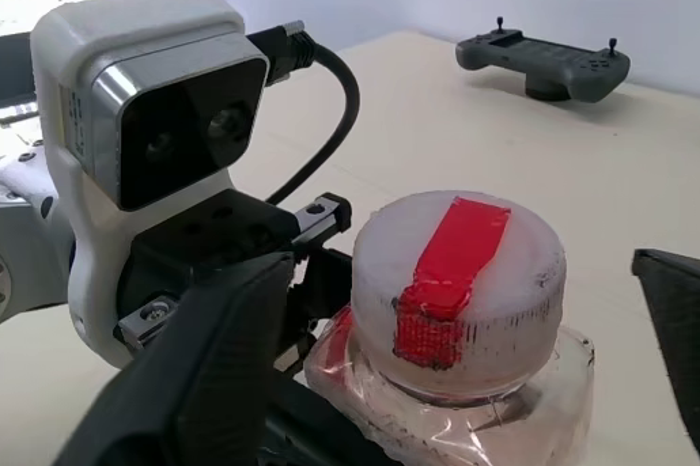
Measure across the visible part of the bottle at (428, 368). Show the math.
Physical size ≈ 6.1 cm
Opposite edges: (306, 368), (591, 368)
Size in the image = 591 − 306 = 285 px
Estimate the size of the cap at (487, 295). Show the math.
Physical size ≈ 3.6 cm
Opposite edges: (352, 295), (562, 295)
Size in the image = 562 − 352 = 210 px
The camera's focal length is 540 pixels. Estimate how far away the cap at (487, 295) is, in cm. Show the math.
Depth = focal length × physical size ÷ size in the image = 540 × 3.6 ÷ 210 = 9.3 cm
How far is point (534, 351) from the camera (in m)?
0.092
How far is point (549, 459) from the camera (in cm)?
10.1
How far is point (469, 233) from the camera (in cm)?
9.6
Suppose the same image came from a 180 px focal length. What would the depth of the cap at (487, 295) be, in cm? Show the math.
Depth = focal length × physical size ÷ size in the image = 180 × 3.6 ÷ 210 = 3.1 cm
